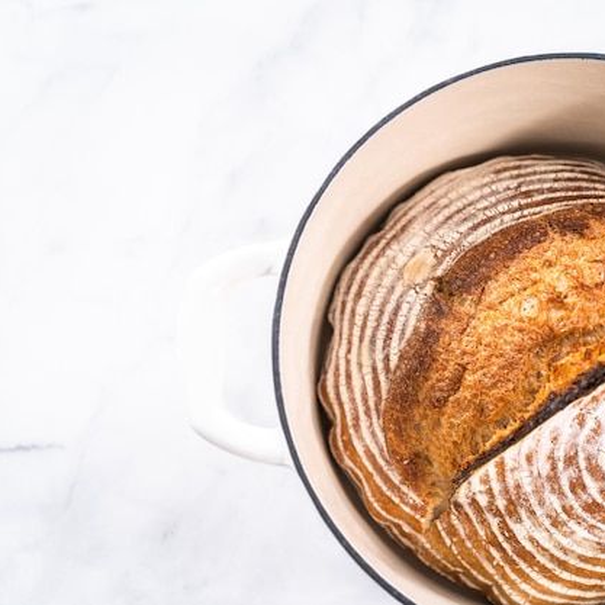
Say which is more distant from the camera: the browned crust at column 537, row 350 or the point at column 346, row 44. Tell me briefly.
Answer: Farther: the point at column 346, row 44
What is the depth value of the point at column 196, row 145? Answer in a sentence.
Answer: That's 0.89 m.
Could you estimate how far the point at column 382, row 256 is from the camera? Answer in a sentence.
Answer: The point at column 382, row 256 sits about 0.78 m away.
